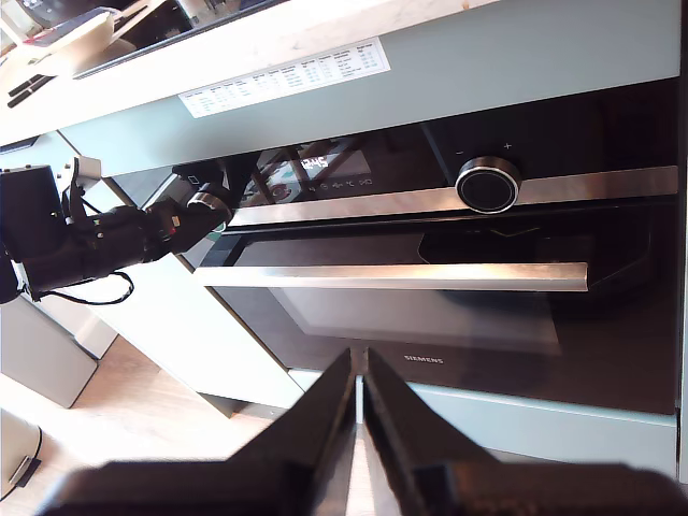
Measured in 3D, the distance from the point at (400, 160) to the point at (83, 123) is 12.4 inches.
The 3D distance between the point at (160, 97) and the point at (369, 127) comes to 6.5 inches.
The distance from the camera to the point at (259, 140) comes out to 16.1 inches.
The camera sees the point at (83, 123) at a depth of 18.6 inches.
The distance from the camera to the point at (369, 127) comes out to 14.1 inches.
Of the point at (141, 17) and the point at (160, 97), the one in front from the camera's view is the point at (160, 97).
